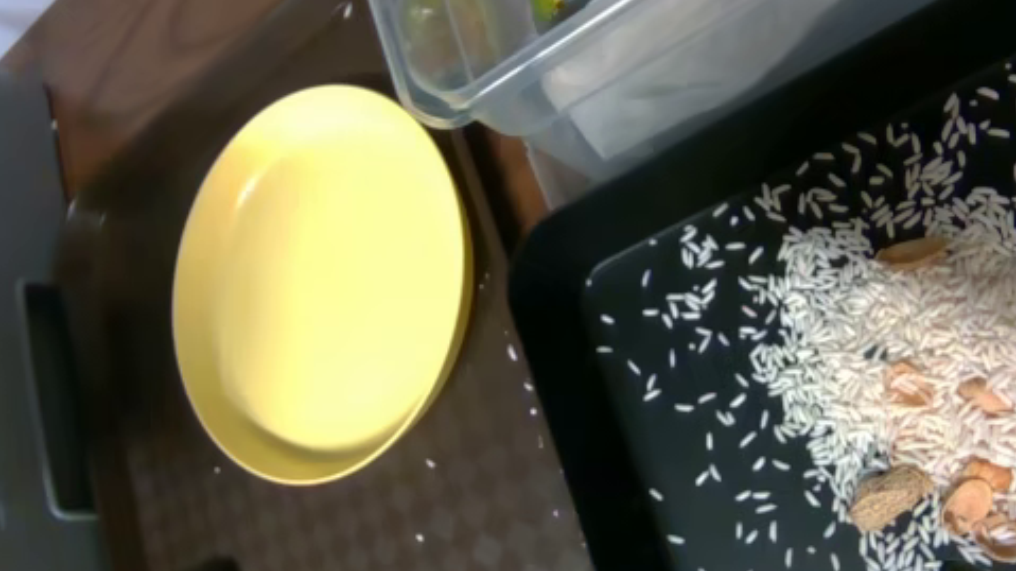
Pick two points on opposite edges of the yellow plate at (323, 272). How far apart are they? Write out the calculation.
Real size ≈ 18.2 cm
Opposite edges: (321, 88), (321, 480)
Apparent size = 480 - 88 = 392 px
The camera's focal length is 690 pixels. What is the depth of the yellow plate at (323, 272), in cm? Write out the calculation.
Depth = focal length · real size / apparent size = 690 · 18.2 / 392 = 32.0 cm
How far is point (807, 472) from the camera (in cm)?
23.1
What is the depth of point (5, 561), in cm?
35.2
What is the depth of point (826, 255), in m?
0.231
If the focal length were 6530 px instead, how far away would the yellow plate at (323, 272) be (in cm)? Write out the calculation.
Depth = focal length · real size / apparent size = 6530 · 18.2 / 392 = 303.2 cm
